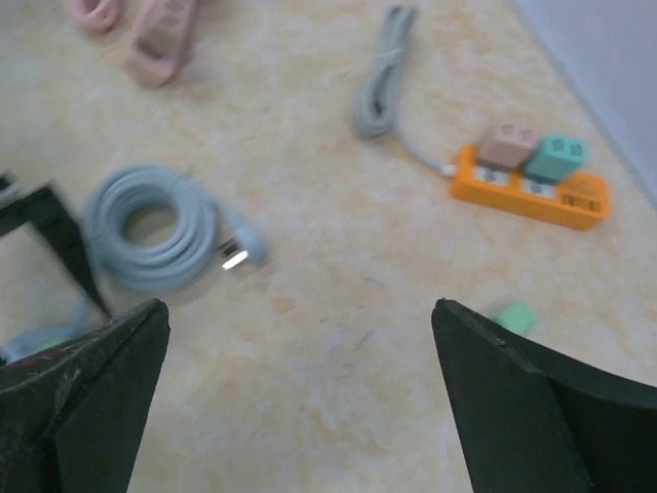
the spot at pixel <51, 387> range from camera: 0.08 m.
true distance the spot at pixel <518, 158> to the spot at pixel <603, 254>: 0.15 m.
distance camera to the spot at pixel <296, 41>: 0.50 m.
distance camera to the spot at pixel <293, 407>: 0.36 m.
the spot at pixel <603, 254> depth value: 0.47 m.
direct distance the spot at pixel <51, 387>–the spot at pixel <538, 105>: 0.58 m.
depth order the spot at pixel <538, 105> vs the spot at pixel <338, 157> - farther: The spot at pixel <538, 105>.
